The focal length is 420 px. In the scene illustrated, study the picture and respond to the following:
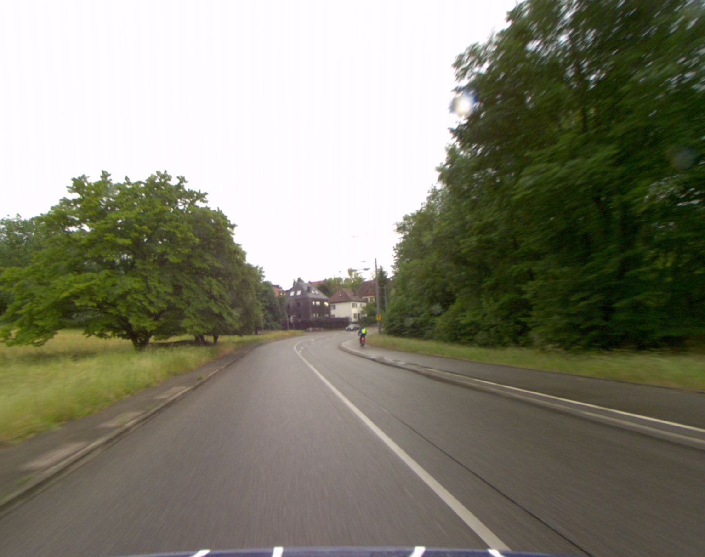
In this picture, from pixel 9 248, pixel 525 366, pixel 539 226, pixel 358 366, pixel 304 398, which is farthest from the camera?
pixel 9 248

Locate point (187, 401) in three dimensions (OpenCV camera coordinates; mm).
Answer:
(-4115, 3016, 9517)

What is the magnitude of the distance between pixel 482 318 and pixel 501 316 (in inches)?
39.1

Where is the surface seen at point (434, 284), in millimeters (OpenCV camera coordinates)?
(7286, 723, 42337)

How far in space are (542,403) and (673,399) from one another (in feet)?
7.62

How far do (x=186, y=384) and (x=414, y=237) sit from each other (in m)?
49.2

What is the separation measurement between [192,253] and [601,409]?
21367mm

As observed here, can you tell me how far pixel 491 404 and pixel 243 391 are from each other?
6.45m

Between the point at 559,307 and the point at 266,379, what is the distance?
437 inches

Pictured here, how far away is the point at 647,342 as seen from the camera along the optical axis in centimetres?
1660

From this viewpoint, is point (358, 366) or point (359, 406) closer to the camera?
point (359, 406)

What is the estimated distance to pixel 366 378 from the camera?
580 inches

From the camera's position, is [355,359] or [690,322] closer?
[690,322]

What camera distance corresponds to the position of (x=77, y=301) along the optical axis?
67.6ft

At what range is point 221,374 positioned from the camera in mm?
15978

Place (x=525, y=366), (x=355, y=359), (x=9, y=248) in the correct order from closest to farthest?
(x=525, y=366) → (x=355, y=359) → (x=9, y=248)

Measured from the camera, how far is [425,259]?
41.1 m

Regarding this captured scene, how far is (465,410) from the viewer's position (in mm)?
9149

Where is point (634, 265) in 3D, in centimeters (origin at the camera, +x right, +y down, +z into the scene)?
(936, -27, 1648)

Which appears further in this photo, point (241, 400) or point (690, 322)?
point (690, 322)

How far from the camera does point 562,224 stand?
16352 mm

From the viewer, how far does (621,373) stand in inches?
452

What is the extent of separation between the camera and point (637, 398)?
9393 mm
